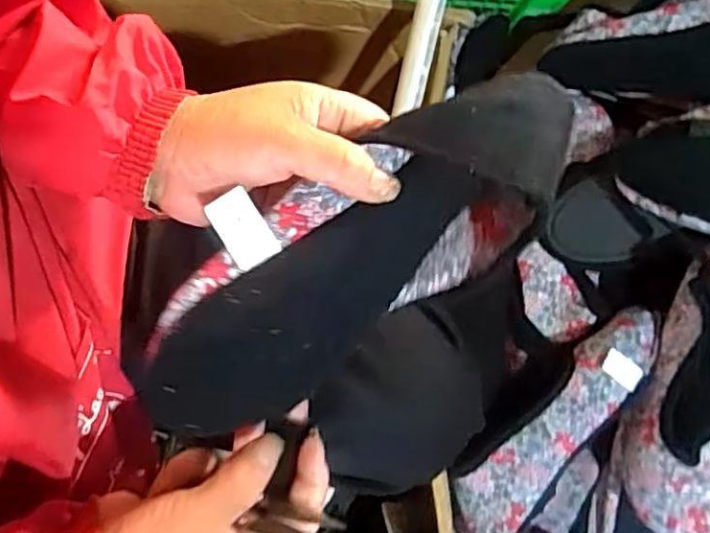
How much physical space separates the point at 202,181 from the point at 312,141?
0.181 feet

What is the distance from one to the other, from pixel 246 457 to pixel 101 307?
0.453ft

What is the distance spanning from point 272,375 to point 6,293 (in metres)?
0.158

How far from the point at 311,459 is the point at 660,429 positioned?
0.393 metres

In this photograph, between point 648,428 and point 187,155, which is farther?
point 648,428

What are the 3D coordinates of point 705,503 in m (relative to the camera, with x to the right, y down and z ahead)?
(0.278, 0.191, 0.643)

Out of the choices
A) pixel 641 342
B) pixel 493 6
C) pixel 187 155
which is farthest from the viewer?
pixel 493 6

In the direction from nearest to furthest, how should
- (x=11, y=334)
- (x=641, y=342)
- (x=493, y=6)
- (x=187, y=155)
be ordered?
(x=187, y=155) < (x=11, y=334) < (x=641, y=342) < (x=493, y=6)

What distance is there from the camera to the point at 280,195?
1.021 feet

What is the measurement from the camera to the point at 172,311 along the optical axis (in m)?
0.299

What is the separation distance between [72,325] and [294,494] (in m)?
0.166

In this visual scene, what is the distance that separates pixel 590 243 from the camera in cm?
67.7

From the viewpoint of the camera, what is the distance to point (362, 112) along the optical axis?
33.2cm

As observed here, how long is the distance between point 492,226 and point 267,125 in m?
0.150

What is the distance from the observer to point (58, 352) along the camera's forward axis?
0.381 meters

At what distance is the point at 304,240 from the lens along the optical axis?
311 millimetres

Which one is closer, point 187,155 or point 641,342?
point 187,155

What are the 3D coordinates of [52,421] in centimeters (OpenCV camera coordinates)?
(-16.0, 8.1, 33.2)

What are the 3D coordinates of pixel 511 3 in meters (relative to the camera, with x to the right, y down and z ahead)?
(0.164, -0.292, 0.750)

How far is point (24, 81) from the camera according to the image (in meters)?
0.289

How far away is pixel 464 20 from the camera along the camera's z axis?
26.08 inches

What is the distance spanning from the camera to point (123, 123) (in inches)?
11.48
